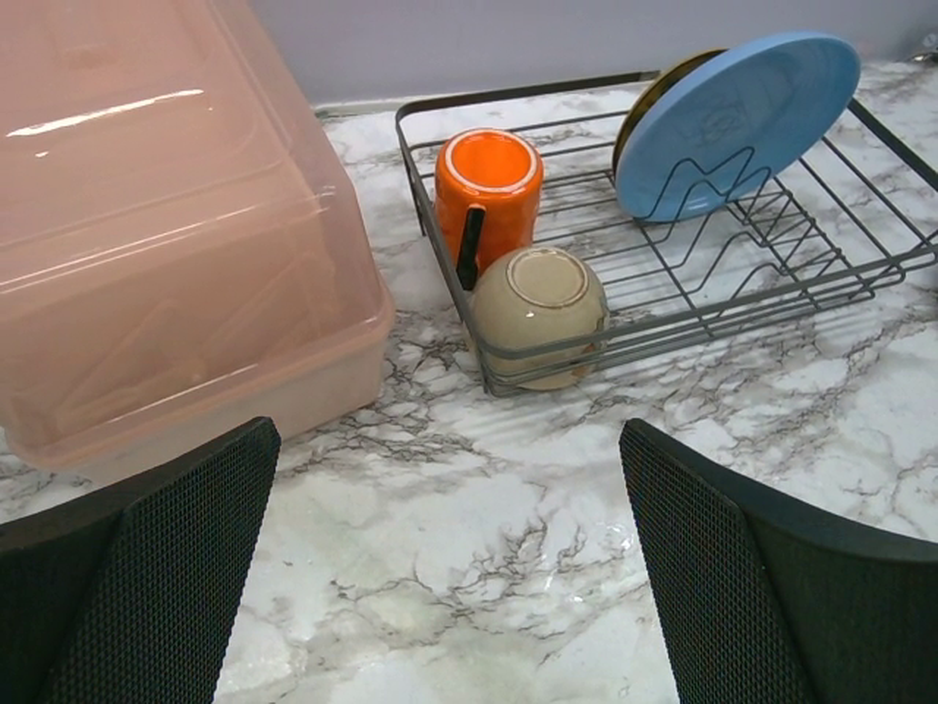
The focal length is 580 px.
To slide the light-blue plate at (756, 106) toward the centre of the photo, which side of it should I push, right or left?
right
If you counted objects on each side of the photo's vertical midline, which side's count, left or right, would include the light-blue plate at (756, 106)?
right
